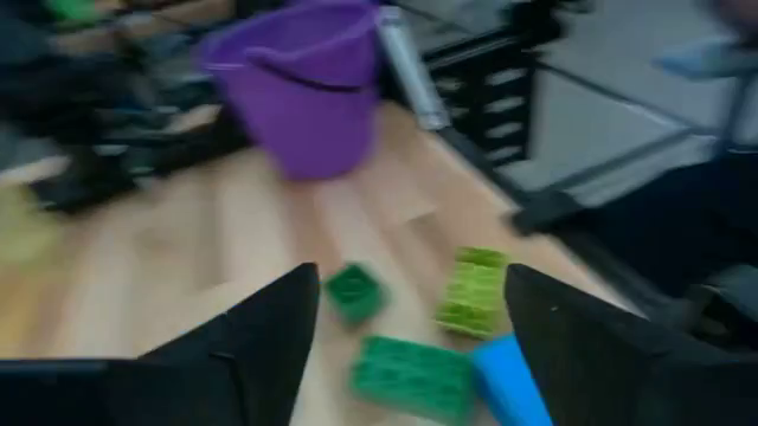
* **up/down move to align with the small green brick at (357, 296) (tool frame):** Down 78mm
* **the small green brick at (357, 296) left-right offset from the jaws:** Left 26mm
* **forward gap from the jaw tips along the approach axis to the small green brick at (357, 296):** 119mm
